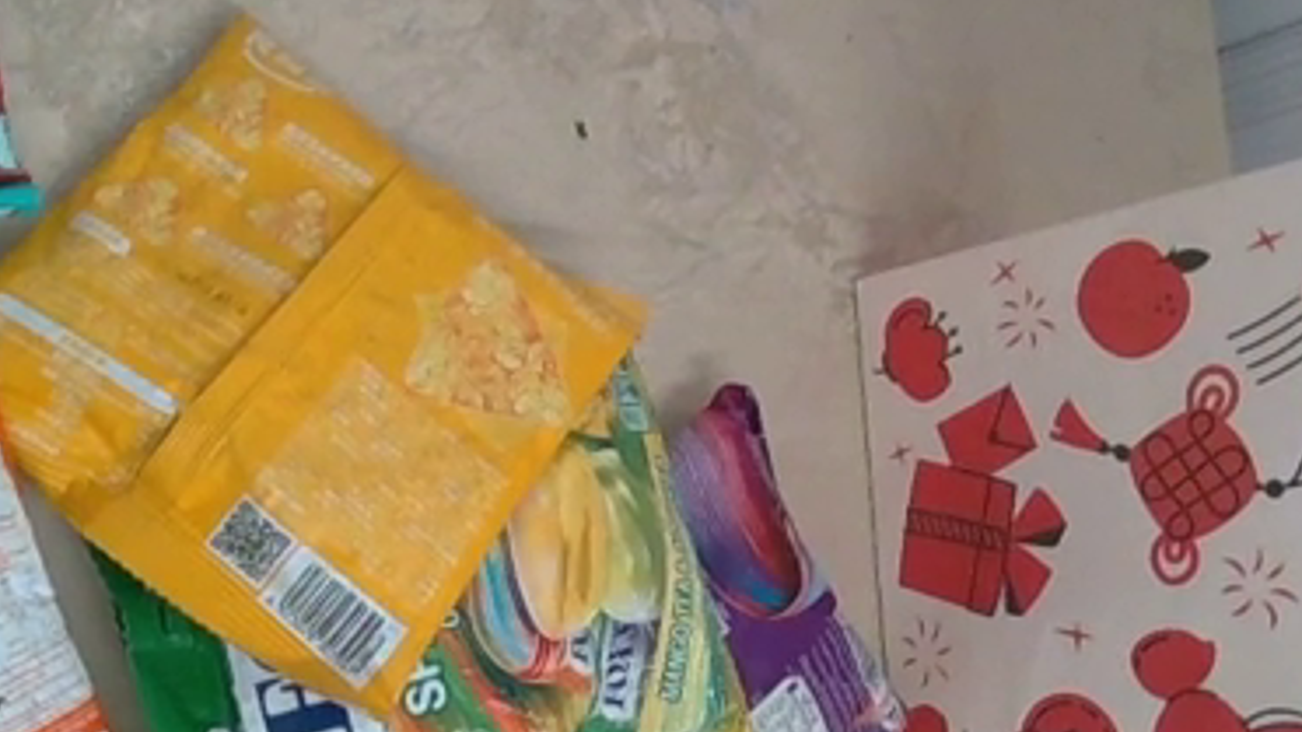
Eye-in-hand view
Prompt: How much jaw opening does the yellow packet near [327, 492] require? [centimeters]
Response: The yellow packet near [327, 492] is roughly 7.3 centimeters across.

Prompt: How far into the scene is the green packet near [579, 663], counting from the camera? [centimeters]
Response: Along the camera's viewing axis, the green packet near [579, 663] is 35.3 centimeters out.

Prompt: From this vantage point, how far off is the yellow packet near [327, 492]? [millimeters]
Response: Looking through the camera, the yellow packet near [327, 492] is about 306 millimeters away.

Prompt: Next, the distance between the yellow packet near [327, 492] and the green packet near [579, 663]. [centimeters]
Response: Measured in 3D, the distance from the yellow packet near [327, 492] to the green packet near [579, 663] is 8.5 centimeters.

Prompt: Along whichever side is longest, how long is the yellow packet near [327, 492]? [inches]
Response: The true length of the yellow packet near [327, 492], not its pixel size, is 4.8 inches.

